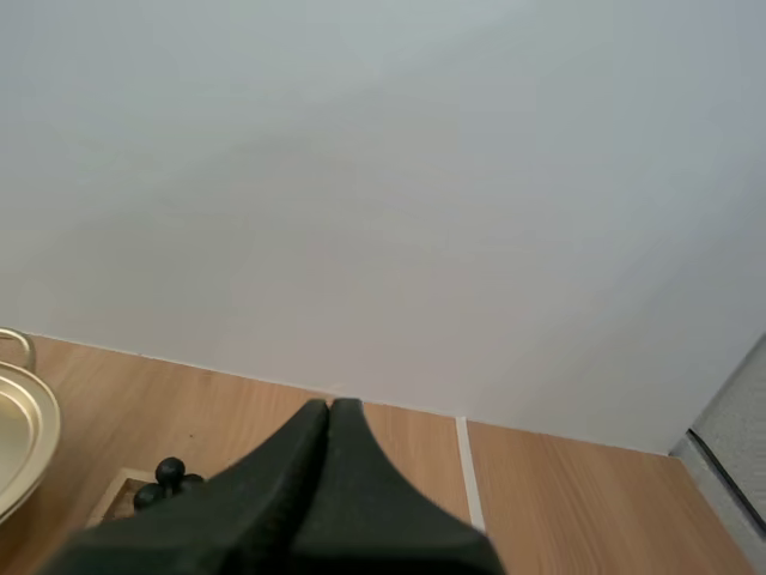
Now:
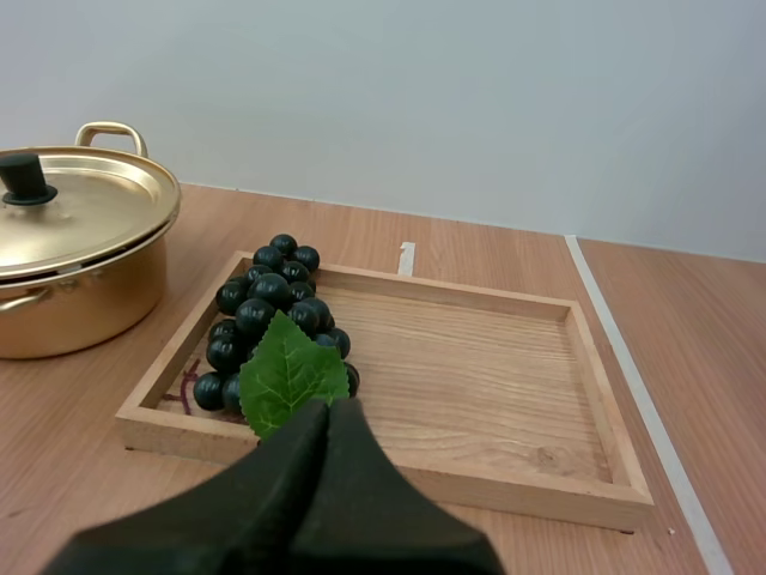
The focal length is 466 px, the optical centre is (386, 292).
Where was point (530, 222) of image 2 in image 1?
[424, 402]
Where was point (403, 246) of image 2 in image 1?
hidden
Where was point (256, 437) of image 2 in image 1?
out of view
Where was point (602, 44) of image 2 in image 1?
[486, 275]
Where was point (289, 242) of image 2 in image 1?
[176, 469]
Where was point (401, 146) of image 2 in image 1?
[305, 334]
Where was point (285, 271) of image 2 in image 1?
hidden
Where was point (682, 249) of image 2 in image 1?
[557, 431]
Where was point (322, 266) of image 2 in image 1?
hidden
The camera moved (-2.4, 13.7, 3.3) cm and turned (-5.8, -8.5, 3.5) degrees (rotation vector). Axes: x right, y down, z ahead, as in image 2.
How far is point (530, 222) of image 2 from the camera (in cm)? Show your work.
Match in image 1: (424, 402)
Lens distortion: small
With the camera's turn undone = (424, 402) rotated by (5.8, 8.5, -3.5) degrees = (499, 351)
Shift in y = 351 - 222 = 129 px
Pixels from centre = 351 - 292 = 59 px
Depth = (focal length * move down - pixels from centre * move ahead) / shift = (466 * 13.7 - 59 * 3.3) / 129 = (6384.2 - 194.7) / 129 = 6189.5 / 129 = 48.0 cm
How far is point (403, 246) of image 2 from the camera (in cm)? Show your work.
Match in image 1: hidden, so can't triangulate
Depth by eye ~ 42.9 cm
